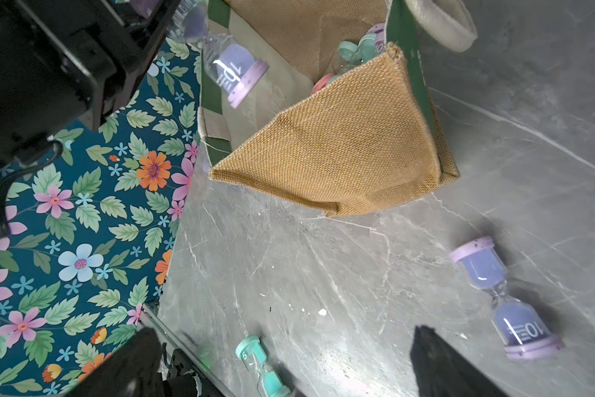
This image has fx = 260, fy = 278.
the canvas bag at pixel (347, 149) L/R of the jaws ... right
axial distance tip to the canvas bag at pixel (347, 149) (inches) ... 6.7
